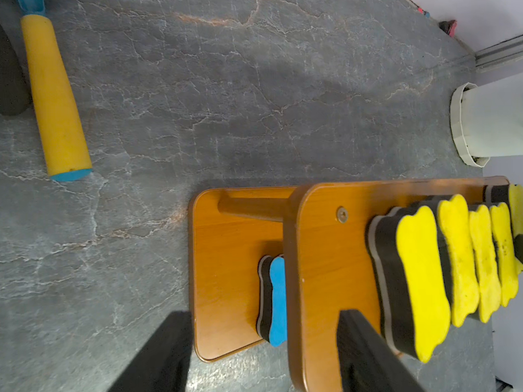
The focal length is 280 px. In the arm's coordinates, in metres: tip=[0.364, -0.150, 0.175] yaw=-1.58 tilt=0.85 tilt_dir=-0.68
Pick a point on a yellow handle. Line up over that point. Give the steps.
Yellow handle: pixel (65, 151)
Spot straight below the gripper: (144, 262)
Gap right in the image: about -0.059 m
Gap up in the image: about 0.071 m
Image right, in the arm's axes = (cos(yaw), sin(yaw)) = (cos(-1.58), sin(-1.58)) = (-0.009, -1.000)
Image up, in the arm's axes = (-sin(yaw), cos(yaw)) = (1.000, -0.009)
Move = gap right * image right + gap up * image up = -0.059 * (-0.009, -1.000) + 0.071 * (1.000, -0.009) = (0.072, 0.058) m
Goal = tip + move = (0.364, -0.150) + (0.072, 0.058) = (0.436, -0.092) m
Length of the move = sqrt(0.072^2 + 0.058^2) = 0.092 m
Lined up before moving (within 0.02 m)? 0.092 >= 0.02, so no
